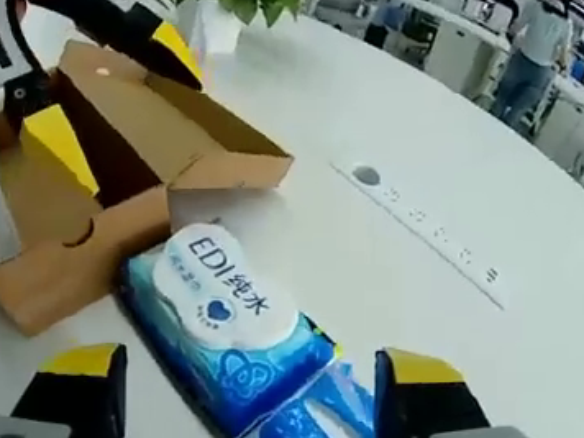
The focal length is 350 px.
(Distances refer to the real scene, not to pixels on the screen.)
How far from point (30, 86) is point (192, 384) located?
20.5cm

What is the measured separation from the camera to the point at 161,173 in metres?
0.253

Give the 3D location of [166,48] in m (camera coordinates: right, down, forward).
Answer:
(-0.074, -0.102, 0.180)

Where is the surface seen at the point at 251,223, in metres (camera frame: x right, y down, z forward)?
(-0.041, 0.005, 0.354)

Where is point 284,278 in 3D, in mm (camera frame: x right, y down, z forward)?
(-6, 55, 317)

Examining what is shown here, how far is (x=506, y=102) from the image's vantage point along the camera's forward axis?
2.156 meters

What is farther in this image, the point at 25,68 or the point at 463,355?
the point at 463,355

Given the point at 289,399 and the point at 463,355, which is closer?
the point at 289,399

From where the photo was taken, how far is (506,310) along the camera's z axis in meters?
0.341

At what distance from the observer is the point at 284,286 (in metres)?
0.311

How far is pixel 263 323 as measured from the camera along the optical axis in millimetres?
207

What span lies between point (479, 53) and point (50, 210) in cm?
320.0

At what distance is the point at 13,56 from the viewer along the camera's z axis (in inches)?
4.23

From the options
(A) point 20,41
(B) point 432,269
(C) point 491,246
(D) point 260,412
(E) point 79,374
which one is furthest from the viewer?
(C) point 491,246

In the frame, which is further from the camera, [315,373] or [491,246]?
[491,246]

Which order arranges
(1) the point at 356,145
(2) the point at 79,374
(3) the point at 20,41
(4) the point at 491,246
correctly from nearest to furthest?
(2) the point at 79,374 < (3) the point at 20,41 < (4) the point at 491,246 < (1) the point at 356,145

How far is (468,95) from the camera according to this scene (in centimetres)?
283.3

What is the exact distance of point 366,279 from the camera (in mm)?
336

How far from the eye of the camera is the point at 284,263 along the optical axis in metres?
0.328

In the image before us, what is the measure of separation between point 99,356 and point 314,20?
1.216m

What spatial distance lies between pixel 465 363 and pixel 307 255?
0.195 meters

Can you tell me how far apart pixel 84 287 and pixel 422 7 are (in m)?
3.579

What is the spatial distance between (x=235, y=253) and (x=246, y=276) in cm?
2.2
